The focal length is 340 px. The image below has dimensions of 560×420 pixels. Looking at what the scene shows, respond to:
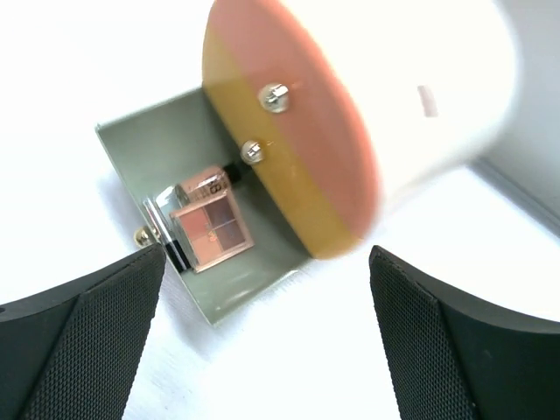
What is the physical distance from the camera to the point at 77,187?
1.256 feet

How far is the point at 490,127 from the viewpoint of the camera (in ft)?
0.90

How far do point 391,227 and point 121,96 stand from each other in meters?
0.39

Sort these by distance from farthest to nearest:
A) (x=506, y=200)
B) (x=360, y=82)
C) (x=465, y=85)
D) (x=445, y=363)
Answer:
1. (x=506, y=200)
2. (x=465, y=85)
3. (x=360, y=82)
4. (x=445, y=363)

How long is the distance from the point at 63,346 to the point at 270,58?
20.5 centimetres

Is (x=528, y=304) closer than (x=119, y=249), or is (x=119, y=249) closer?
(x=119, y=249)

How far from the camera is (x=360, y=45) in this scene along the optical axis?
0.662 feet

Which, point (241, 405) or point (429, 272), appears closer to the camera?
point (241, 405)

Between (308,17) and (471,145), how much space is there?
0.17 meters

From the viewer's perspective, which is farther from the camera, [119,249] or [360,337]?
[360,337]

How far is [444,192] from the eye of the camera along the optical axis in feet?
1.66

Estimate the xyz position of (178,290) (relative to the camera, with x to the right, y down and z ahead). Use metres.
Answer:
(-0.111, 0.083, 0.375)

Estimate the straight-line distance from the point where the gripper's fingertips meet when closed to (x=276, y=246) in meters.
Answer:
0.22

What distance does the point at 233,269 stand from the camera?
0.36m

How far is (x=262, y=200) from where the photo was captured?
1.304ft

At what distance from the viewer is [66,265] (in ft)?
1.17

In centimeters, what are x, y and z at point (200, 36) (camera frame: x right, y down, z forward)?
(-11.4, -25.7, 48.9)

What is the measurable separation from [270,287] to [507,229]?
0.41 meters

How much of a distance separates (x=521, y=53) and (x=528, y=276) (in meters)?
0.31

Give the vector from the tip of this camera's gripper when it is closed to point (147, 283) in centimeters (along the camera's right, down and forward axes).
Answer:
(-4.5, 0.9, -1.9)

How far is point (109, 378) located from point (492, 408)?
0.10 m

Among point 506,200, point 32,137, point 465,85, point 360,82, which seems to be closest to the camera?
point 360,82

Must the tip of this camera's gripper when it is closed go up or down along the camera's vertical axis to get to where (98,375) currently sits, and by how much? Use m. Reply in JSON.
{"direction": "down", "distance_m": 0.029}

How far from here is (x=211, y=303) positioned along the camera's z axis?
0.36 metres

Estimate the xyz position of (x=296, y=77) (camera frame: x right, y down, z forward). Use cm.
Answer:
(1.0, -8.7, 21.6)

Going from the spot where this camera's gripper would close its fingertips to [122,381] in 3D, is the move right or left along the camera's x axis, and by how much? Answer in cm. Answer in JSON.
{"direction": "left", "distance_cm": 4.5}

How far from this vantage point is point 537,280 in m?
0.50
